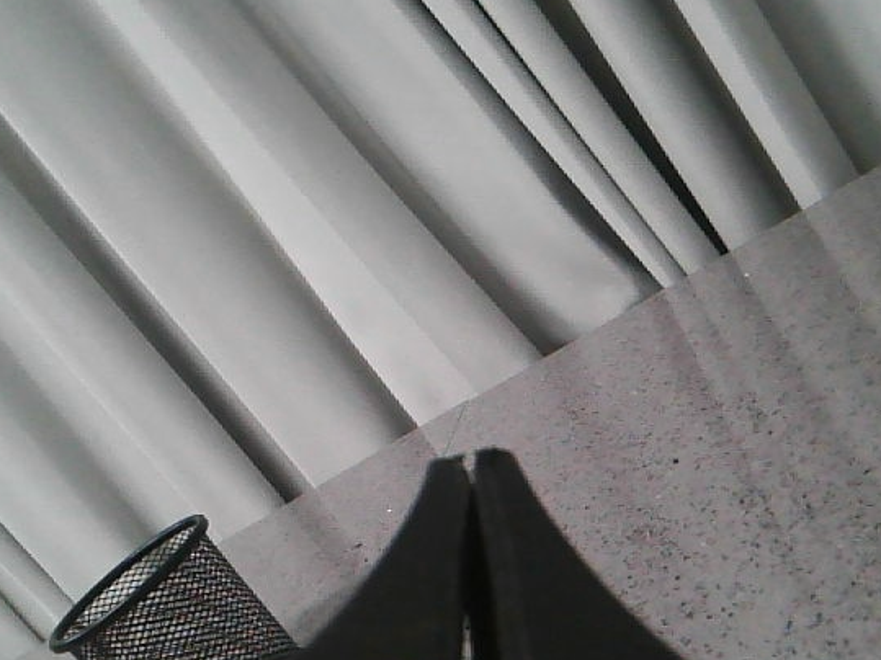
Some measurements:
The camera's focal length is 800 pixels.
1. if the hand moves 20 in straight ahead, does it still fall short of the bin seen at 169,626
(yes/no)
no
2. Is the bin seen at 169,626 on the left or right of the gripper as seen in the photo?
left
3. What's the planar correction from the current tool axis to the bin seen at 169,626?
left: 5.8 in, then down: 8.5 in
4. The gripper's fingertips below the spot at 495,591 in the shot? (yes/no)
no
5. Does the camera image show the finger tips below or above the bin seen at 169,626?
above
